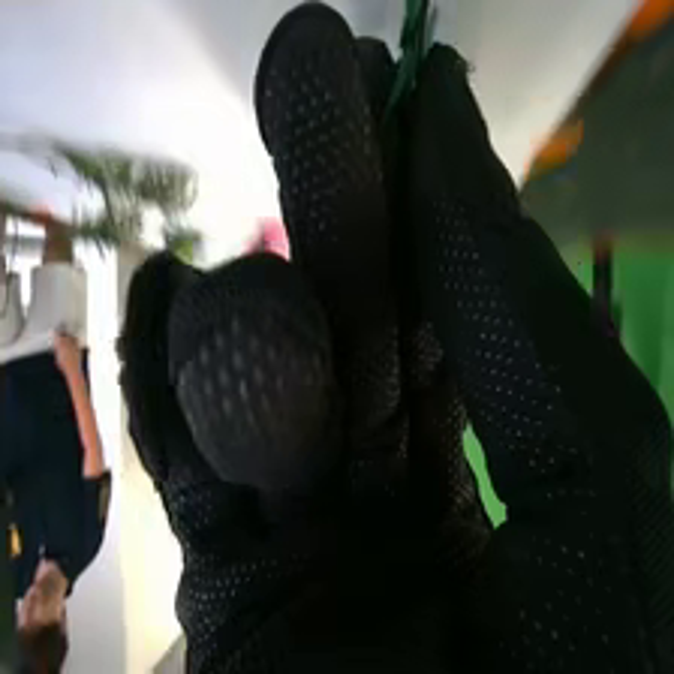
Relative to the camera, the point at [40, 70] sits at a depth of 12.5 centimeters.
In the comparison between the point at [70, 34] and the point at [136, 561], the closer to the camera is the point at [70, 34].
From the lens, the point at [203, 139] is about 16.7 centimeters away.
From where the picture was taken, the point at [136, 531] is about 285.2 centimeters away.
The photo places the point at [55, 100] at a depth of 13.6 centimeters.
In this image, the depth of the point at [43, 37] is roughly 11.5 centimeters.
